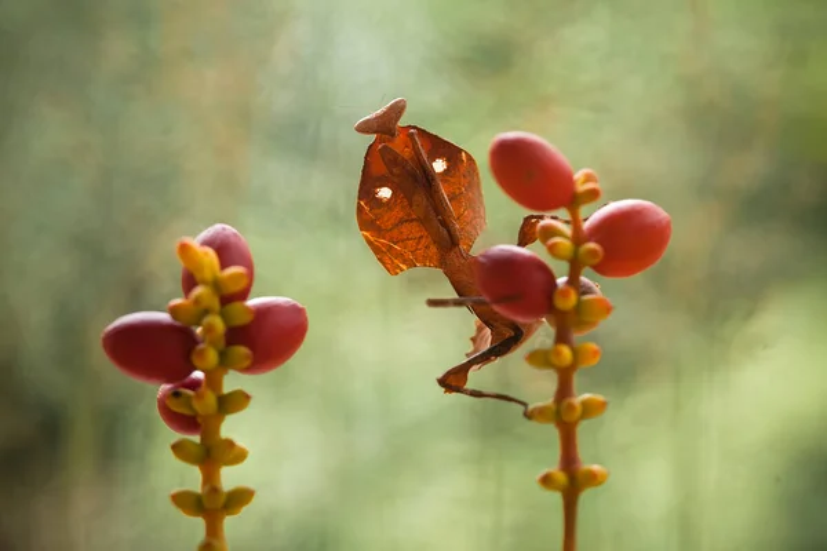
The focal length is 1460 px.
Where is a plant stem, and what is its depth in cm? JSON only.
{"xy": [568, 393], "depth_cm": 21.4}
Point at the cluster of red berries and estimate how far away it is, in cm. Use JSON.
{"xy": [207, 329], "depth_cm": 20.8}
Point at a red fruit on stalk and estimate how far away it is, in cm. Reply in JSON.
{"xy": [150, 346], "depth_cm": 20.9}
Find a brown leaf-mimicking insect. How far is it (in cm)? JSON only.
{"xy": [434, 227], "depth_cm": 23.4}
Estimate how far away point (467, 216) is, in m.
0.239
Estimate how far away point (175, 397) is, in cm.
21.4
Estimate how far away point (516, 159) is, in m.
0.208
